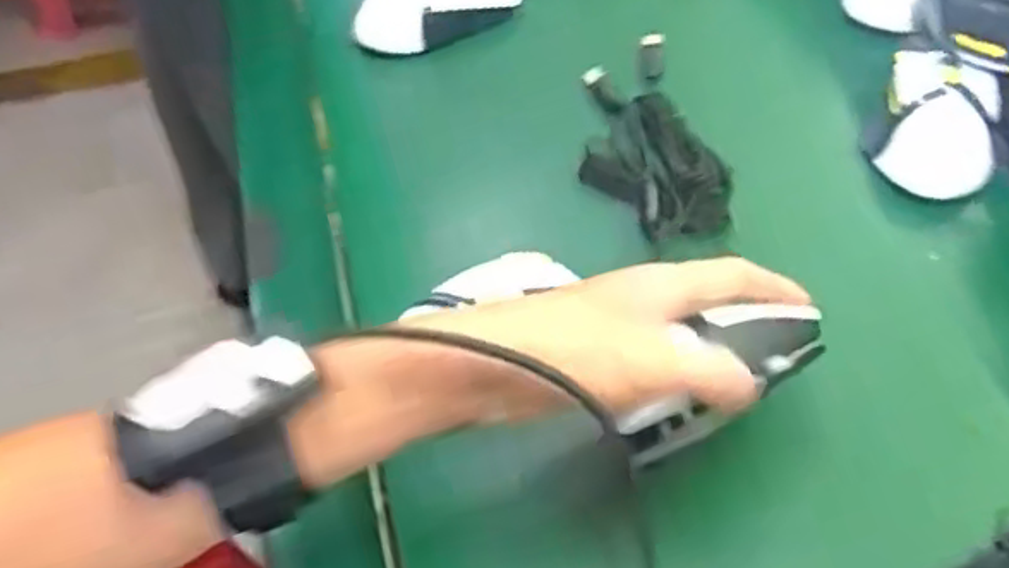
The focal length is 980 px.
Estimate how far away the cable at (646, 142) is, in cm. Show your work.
Edge pixels: (600, 68), (686, 240)
Physical size ≈ 12.0 cm
Size in the image = √((686 − 600)² + (240 − 68)²) = 192 px
Distance from the camera = focal length × physical size ÷ size in the image = 980 × 12.0 ÷ 192 = 61.2 cm
